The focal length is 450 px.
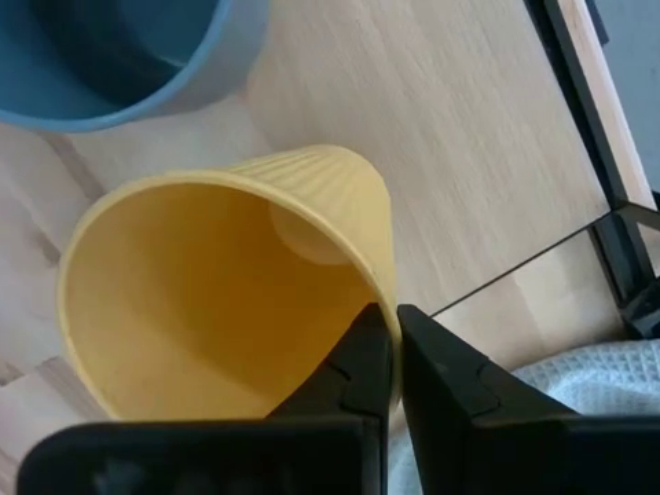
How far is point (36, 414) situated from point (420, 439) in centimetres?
29.9

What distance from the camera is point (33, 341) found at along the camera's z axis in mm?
279

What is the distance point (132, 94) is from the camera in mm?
185

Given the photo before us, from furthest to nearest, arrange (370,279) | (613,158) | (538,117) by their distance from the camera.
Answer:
(613,158)
(538,117)
(370,279)

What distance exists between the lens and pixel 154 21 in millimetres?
188

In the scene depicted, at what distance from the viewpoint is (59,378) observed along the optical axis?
0.29 m

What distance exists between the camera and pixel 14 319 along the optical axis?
0.28 meters

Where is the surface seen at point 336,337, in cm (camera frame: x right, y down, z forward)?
(0.2, 3.1, 15.5)

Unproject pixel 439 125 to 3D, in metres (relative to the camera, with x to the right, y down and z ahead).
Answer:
(0.050, -0.055, 0.201)

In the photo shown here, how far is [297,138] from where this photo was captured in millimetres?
202

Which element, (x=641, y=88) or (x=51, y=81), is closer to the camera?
(x=51, y=81)

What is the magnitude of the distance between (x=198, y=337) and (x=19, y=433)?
0.791ft

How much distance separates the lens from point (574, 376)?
0.874 feet

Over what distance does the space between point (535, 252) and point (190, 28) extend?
18.9 centimetres

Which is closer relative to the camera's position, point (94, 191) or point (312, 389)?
point (312, 389)

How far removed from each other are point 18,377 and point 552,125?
0.34 meters

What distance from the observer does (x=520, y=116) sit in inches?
7.86

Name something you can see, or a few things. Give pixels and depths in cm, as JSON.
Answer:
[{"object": "shelf", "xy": [444, 165], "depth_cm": 20.6}, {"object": "yellow cup", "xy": [217, 281], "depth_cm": 15.5}]
